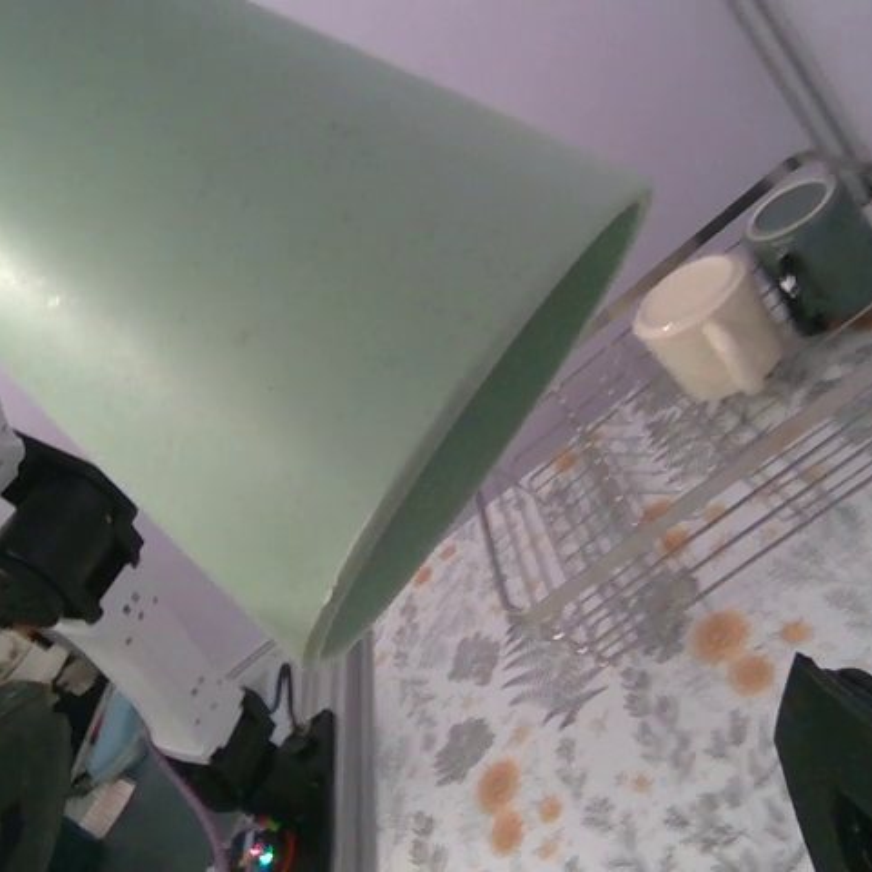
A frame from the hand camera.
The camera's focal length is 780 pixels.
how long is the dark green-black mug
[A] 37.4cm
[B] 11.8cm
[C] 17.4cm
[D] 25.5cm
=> [B]
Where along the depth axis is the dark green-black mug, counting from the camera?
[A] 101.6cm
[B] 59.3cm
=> [B]
